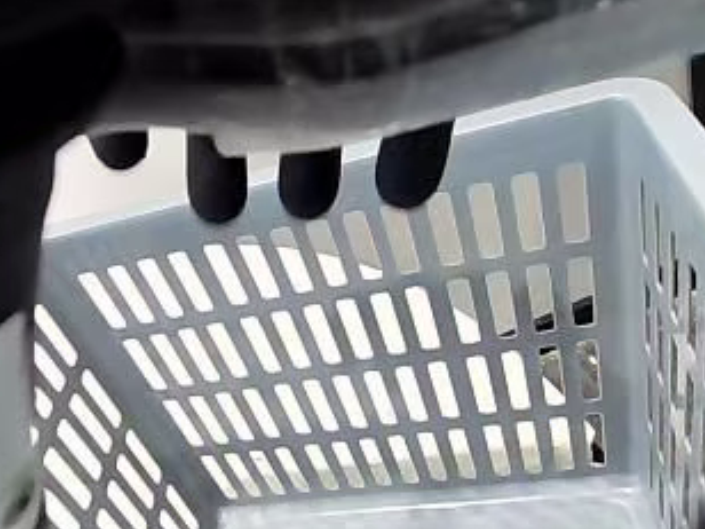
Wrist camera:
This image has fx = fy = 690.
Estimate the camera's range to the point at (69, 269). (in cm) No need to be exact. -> 30 cm.
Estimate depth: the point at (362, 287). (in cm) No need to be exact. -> 31 cm.
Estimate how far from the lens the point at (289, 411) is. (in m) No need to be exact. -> 0.37 m.
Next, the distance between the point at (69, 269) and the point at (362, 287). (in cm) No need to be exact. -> 13 cm.
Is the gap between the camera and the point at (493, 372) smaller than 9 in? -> No.
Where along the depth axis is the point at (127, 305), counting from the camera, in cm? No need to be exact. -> 32 cm.
